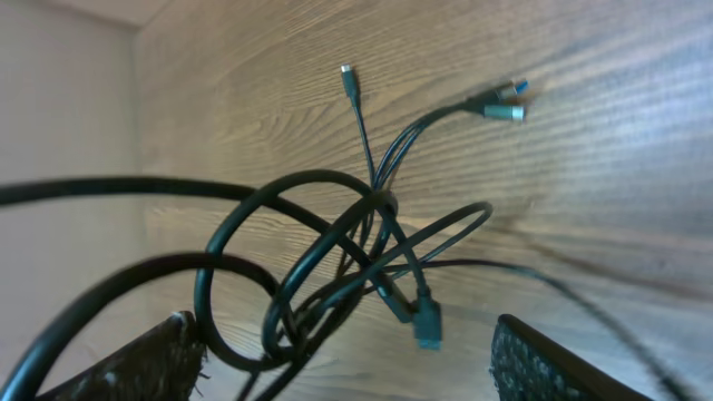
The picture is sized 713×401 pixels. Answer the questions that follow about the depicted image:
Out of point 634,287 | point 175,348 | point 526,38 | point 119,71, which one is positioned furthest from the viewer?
point 119,71

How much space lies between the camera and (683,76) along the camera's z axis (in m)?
0.20

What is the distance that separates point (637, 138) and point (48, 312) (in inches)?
37.01

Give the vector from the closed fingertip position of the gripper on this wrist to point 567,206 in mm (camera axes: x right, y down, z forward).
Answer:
(146, -29, 149)

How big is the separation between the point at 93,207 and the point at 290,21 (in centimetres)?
61.8

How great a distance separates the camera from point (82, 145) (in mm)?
742

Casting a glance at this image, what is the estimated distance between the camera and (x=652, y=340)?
218 millimetres

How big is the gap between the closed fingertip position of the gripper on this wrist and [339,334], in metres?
0.33

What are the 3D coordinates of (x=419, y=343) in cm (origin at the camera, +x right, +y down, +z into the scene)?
(6.1, 13.3, 33.0)

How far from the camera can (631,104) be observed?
0.715 feet

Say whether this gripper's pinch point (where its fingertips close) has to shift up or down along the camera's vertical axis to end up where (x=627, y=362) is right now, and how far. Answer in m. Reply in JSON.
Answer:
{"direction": "down", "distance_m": 0.069}

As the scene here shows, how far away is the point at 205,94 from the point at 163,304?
1.498 feet

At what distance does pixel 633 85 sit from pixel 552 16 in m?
0.07

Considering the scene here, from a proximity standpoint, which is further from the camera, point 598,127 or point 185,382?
point 598,127

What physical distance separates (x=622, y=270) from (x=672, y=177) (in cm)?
6.2

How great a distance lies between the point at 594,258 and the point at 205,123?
55.1 centimetres

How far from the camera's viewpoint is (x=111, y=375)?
0.06 metres

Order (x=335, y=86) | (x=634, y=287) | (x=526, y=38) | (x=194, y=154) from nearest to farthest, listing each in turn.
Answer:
(x=634, y=287) → (x=526, y=38) → (x=335, y=86) → (x=194, y=154)

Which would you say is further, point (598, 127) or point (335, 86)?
point (335, 86)

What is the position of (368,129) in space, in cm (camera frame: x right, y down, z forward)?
(1.5, -6.8, 35.7)

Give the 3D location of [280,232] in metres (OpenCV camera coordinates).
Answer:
(-0.093, 0.043, 0.462)

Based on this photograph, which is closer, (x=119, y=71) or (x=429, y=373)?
(x=429, y=373)

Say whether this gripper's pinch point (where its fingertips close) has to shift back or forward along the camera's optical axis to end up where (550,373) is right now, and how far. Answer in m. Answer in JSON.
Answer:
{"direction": "back", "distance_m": 0.026}

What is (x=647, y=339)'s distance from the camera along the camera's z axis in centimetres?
21.9

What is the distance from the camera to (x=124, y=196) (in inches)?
31.31

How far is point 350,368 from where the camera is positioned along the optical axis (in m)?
0.39

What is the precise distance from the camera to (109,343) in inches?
30.18
